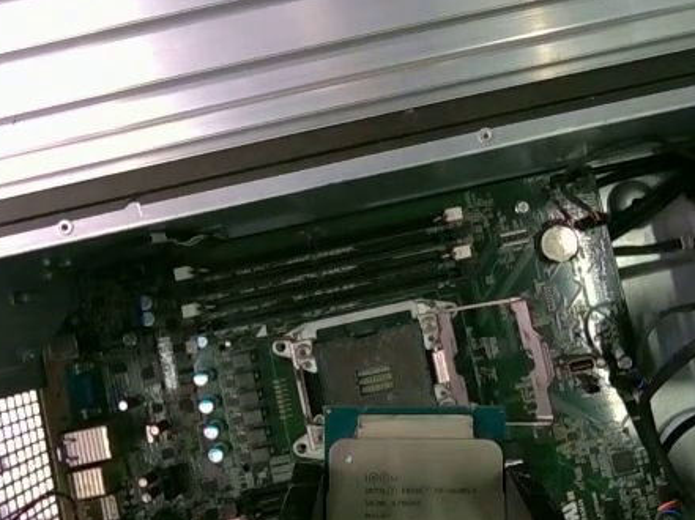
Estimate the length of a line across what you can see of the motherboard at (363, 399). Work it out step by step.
True span ≈ 29.9 cm
Endpoints: (62, 445), (630, 360)
Span in pixels = √((630 − 62)² + (445 − 360)²) = 574 px
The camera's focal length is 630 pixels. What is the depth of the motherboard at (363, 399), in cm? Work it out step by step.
Distance = focal length × true span / span in pixels = 630 × 29.9 / 574 = 32.8 cm
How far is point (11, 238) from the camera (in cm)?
19.8
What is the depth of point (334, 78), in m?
0.375
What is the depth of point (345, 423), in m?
0.168
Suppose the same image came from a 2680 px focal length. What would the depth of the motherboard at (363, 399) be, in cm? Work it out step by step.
Distance = focal length × true span / span in pixels = 2680 × 29.9 / 574 = 139.6 cm
